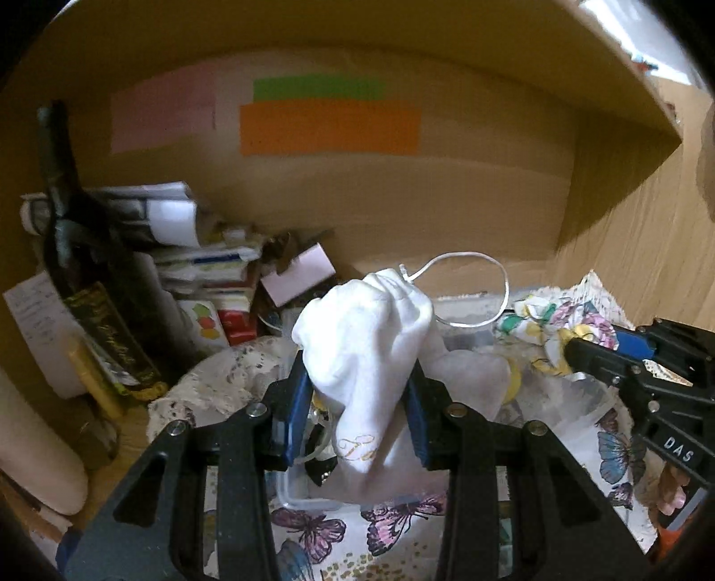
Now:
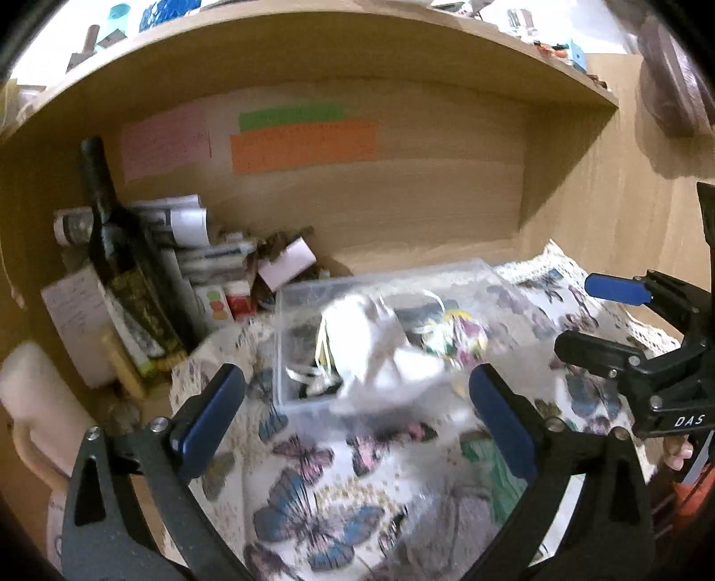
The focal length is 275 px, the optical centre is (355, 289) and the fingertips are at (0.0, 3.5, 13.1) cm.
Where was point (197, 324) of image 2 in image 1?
[181, 342]
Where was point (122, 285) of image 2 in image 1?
[81, 304]
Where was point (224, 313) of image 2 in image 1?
[215, 332]
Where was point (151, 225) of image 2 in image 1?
[122, 218]
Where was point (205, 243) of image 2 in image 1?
[193, 244]
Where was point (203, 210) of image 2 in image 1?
[191, 203]
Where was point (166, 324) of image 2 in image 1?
[137, 351]
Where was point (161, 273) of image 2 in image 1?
[133, 282]
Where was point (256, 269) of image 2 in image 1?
[259, 279]
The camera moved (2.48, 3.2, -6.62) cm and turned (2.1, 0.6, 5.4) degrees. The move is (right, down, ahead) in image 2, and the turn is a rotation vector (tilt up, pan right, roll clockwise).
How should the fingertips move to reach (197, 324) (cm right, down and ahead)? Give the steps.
Same point in image 1: (181, 342)
Lens distortion: too large to triangulate
Estimated depth ≈ 26.9 cm
Right of the camera ≈ -17.7 cm
Down from the camera ≈ 3.9 cm
Offset = (right, down, depth) − fingertips = (-17.7, 3.9, 26.9) − (0.0, 3.5, 13.1) = (-17.7, 0.4, 13.8) cm
Between the fingers? no
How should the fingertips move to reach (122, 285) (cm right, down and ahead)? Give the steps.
Same point in image 1: (81, 304)
Lens distortion: too large to triangulate
Estimated depth ≈ 16.8 cm
Right of the camera ≈ -19.6 cm
Down from the camera ≈ -0.3 cm
Offset = (right, down, depth) − fingertips = (-19.6, -0.3, 16.8) − (0.0, 3.5, 13.1) = (-19.6, -3.8, 3.7) cm
Between the fingers? no
